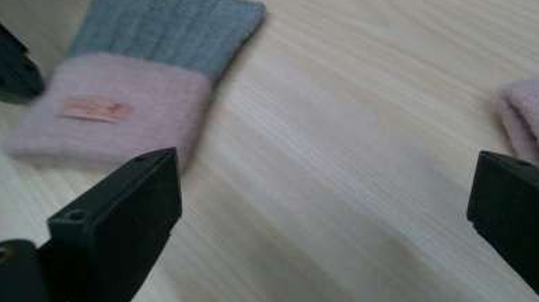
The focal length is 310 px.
The grey knit or the thick ribbed pink cuff located at 119,109: which one is nearer the camera?
[A] the grey knit [B] the thick ribbed pink cuff
[B]
Give me the width of the thick ribbed pink cuff located at 119,109, please.
[A] 8 cm [B] 31 cm [C] 4 cm [D] 15 cm
[A]
